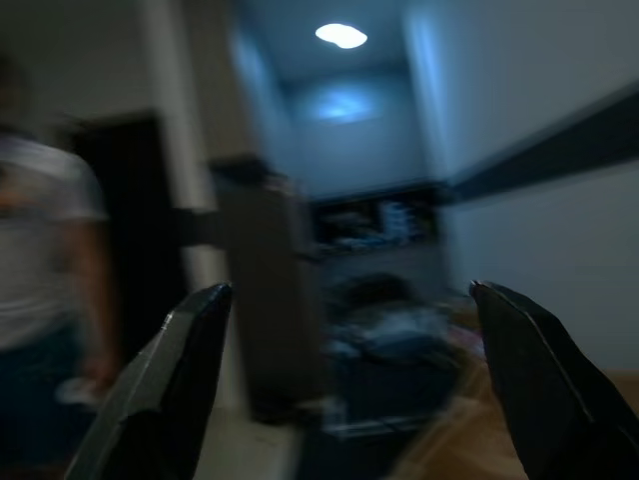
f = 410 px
| further back: the point at [505, 291] or the point at [576, 377] | The point at [505, 291]. |
| the point at [196, 348] to the point at [576, 377] dist | 7 cm. |
| range to the point at [187, 328] | 8 cm. |
| measured distance the point at [505, 291] to the point at [504, 347] | 2 cm. |
| the point at [504, 347] z distance from camera | 9 cm. |
